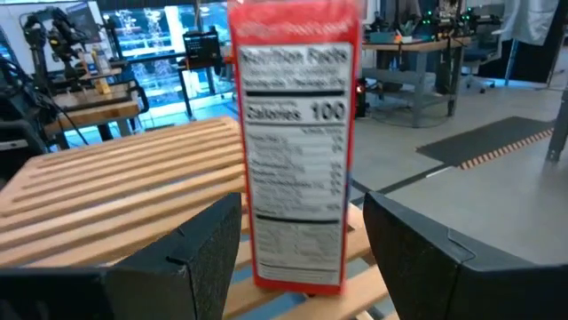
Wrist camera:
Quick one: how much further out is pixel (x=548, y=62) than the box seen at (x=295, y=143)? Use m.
3.44
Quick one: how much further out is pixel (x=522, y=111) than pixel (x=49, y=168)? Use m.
2.85
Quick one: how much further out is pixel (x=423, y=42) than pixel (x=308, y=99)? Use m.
2.60
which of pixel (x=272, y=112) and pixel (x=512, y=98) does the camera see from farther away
pixel (x=512, y=98)
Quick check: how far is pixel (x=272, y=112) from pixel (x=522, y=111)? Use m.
4.10
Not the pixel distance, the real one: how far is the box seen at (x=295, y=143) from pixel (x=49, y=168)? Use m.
0.34
